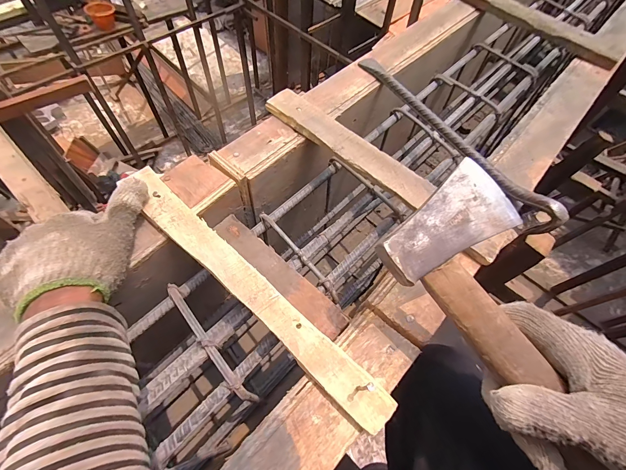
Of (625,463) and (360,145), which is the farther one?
(360,145)

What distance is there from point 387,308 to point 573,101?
476 mm

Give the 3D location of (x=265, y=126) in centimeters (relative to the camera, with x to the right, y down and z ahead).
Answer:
(-6.7, -15.2, 42.5)

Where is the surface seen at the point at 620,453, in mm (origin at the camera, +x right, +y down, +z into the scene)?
(174, 123, 172)

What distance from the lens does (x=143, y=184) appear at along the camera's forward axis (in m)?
0.31

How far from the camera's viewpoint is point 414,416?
0.32 meters

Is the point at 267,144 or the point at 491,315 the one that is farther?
the point at 267,144

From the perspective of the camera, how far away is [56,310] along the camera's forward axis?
229 mm

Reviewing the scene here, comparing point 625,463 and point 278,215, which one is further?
point 278,215

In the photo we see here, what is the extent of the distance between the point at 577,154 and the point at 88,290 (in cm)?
116.6

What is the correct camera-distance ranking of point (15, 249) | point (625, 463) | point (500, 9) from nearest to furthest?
point (625, 463)
point (15, 249)
point (500, 9)

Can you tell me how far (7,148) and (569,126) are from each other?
51.05 inches

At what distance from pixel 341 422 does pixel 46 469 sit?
0.647ft

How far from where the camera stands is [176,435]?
0.956 ft

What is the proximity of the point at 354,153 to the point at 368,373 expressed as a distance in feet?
0.84

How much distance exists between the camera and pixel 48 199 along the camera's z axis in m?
0.79

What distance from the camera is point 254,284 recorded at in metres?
0.29

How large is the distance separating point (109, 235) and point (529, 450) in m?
0.38

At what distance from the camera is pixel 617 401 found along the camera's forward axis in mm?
186

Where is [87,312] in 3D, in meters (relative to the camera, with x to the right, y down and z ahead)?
(-0.177, 0.061, 0.239)

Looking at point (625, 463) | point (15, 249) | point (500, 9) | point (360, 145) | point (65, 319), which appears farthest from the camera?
point (500, 9)

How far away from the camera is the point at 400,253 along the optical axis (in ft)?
0.72

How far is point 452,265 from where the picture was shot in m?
0.23
